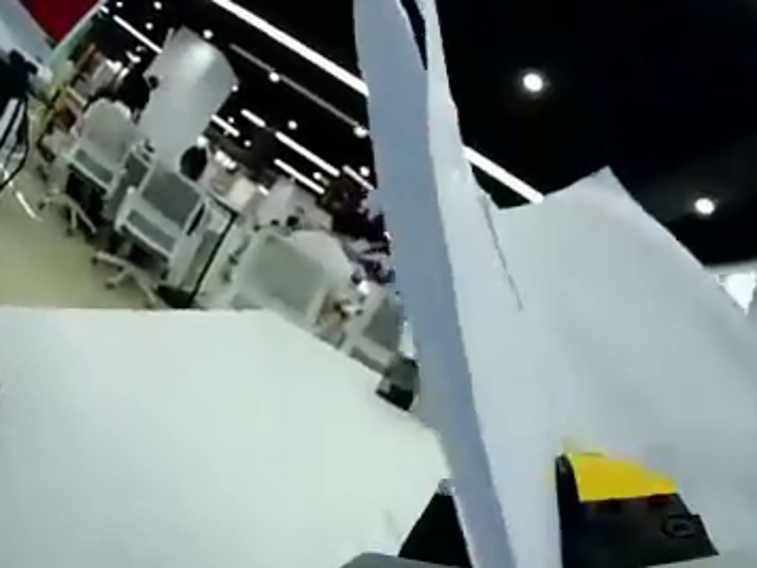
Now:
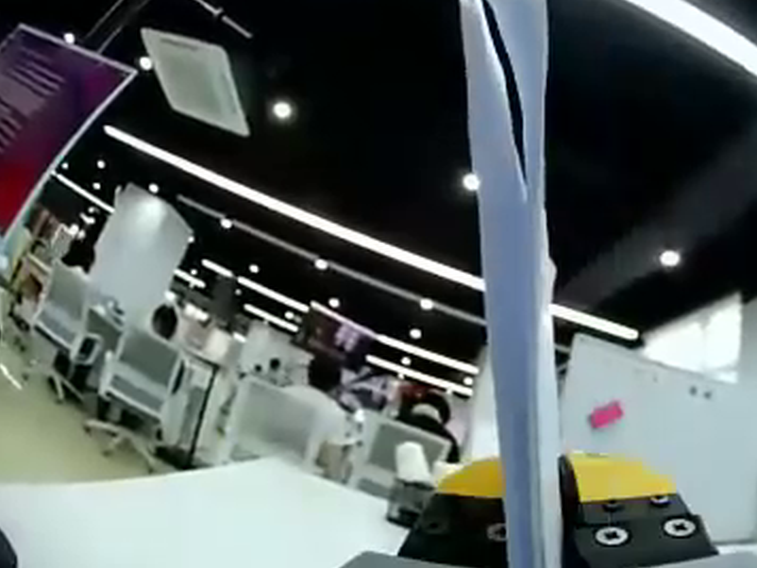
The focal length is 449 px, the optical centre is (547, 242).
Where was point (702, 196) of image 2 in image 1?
[752, 157]
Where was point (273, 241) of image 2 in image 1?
[317, 101]
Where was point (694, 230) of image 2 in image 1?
[735, 187]
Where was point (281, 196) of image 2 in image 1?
[335, 58]
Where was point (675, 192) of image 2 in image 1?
[727, 144]
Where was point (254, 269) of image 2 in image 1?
[292, 125]
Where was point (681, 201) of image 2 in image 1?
[732, 156]
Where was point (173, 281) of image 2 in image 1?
[208, 126]
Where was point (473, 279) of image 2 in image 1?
[507, 177]
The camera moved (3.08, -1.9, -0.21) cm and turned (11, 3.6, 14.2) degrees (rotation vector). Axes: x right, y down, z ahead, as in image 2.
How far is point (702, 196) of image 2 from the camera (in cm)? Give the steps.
Same point in image 1: (752, 157)
Lens distortion: too large to triangulate
Depth by eye ~ 298.4 cm
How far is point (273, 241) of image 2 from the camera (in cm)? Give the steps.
Same point in image 1: (317, 101)
Lens distortion: too large to triangulate
Depth by eye ~ 495.3 cm
